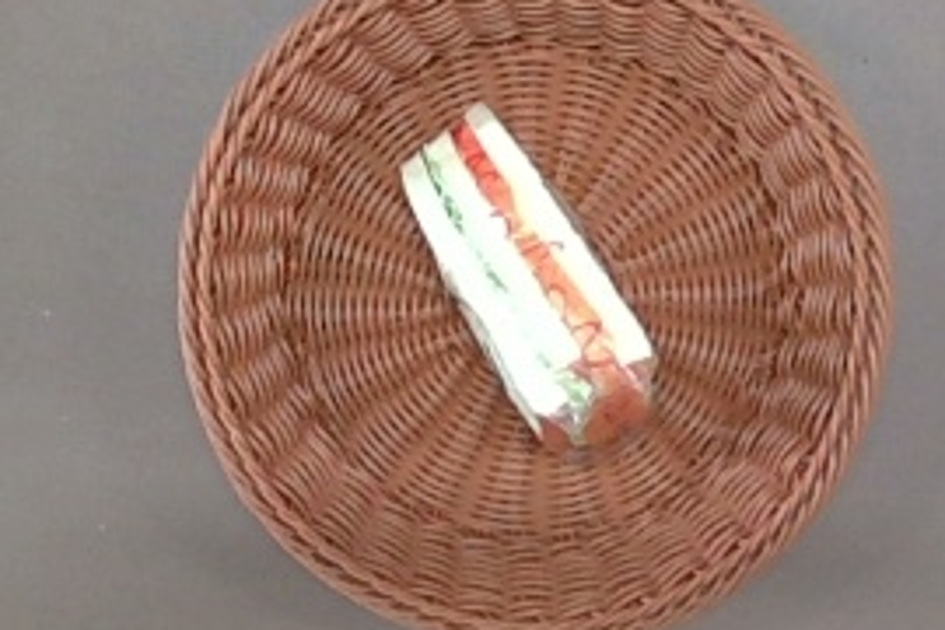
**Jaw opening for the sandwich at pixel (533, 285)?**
I'd estimate 5.5cm.

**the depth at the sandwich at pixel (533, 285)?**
About 51.6cm from the camera.

